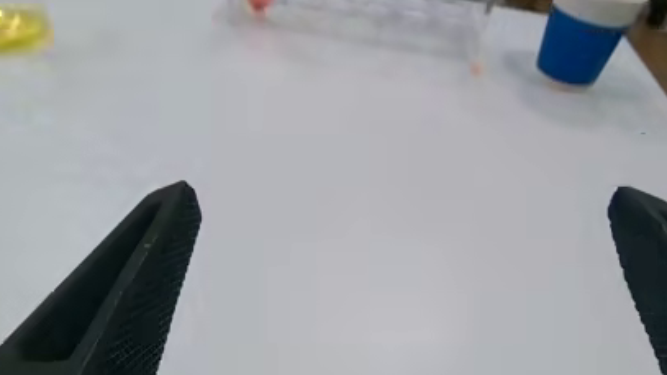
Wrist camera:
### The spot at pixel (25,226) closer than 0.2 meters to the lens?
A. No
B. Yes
A. No

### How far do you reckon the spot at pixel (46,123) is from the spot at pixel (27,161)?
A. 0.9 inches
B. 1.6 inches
B. 1.6 inches

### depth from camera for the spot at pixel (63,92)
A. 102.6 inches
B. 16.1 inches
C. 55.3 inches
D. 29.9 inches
B. 16.1 inches

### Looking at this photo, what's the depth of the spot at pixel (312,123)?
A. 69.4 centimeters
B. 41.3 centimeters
B. 41.3 centimeters

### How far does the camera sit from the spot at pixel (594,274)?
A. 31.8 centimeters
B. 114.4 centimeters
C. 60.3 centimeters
A. 31.8 centimeters

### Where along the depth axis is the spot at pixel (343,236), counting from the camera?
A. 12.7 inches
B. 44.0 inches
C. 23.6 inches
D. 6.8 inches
A. 12.7 inches

